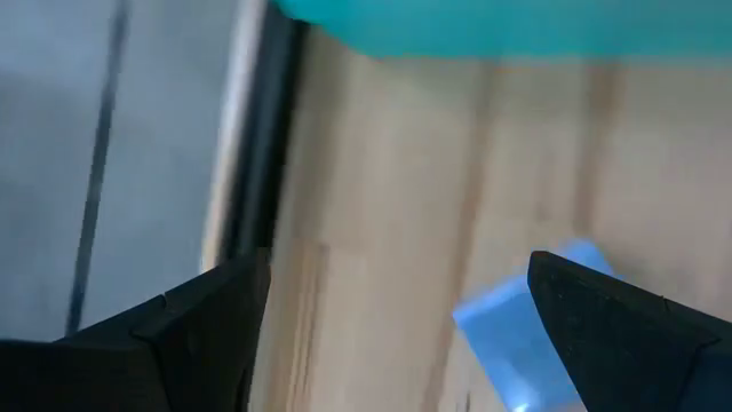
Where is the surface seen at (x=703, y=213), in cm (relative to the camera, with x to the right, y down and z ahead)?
(12.1, 0.2, 13.2)

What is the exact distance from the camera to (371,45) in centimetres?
16.5

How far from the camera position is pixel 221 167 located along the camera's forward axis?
0.592ft

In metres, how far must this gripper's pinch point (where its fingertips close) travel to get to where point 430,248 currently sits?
0.058

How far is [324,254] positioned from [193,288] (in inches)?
4.13

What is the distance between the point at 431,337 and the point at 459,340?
12 mm

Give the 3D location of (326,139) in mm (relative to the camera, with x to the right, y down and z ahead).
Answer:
(-21, -34, 182)

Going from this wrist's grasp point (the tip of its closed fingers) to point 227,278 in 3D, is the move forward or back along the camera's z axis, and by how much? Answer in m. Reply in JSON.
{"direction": "back", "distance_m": 0.025}

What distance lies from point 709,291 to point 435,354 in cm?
10.4

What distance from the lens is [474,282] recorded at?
15.8cm

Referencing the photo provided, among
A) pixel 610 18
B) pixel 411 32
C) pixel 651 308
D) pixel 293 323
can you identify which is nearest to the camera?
pixel 651 308

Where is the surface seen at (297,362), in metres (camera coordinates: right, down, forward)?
(-0.036, 0.077, 0.187)

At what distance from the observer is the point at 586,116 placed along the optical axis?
0.144m

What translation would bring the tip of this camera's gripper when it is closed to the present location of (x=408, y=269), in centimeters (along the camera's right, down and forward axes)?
(0.8, 0.8, 5.8)

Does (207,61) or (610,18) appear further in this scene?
(207,61)

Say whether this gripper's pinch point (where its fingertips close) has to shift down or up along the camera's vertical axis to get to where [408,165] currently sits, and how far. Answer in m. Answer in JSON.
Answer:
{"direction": "up", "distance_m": 0.039}

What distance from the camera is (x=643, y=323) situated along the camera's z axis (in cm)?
6.7

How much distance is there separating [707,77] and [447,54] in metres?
0.094

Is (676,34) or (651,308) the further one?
(676,34)

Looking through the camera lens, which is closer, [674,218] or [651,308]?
[651,308]

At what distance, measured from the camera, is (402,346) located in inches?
6.64

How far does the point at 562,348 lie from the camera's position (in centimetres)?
9.2

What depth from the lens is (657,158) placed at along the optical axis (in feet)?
0.448

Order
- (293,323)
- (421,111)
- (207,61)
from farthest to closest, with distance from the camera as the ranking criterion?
(207,61)
(293,323)
(421,111)

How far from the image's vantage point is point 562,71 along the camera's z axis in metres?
0.148

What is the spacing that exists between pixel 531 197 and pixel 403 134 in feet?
0.201

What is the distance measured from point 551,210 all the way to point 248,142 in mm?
138
